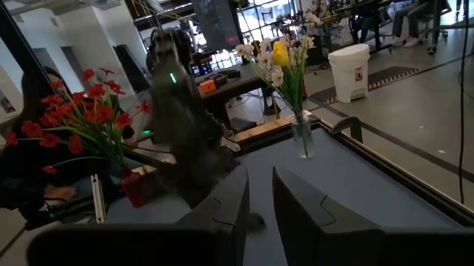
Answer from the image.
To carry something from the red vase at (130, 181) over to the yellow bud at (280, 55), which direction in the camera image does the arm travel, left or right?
right
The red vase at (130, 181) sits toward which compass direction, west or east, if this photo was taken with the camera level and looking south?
east
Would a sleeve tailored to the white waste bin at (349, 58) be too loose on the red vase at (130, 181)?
yes
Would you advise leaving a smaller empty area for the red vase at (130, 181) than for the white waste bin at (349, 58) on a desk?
yes
